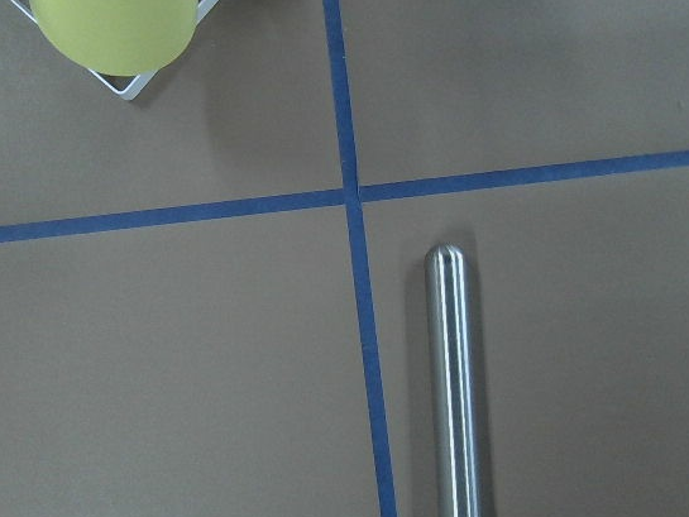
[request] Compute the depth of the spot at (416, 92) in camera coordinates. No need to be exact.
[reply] 36 cm.
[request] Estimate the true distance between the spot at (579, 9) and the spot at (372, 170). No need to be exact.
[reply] 16 cm.
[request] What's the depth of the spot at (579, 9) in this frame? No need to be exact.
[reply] 37 cm.
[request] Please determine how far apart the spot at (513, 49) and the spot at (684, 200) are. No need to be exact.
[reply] 14 cm.
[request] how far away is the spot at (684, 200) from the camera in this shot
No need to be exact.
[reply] 37 cm.
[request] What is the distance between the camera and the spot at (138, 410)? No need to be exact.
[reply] 35 cm.
